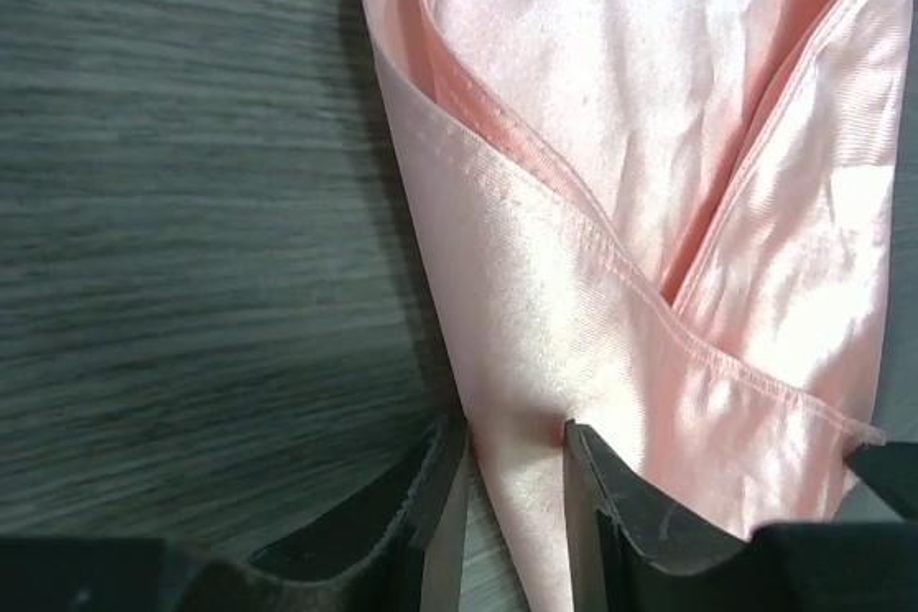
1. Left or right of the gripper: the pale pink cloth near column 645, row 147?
right
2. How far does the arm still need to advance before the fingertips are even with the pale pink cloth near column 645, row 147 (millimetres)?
75 millimetres
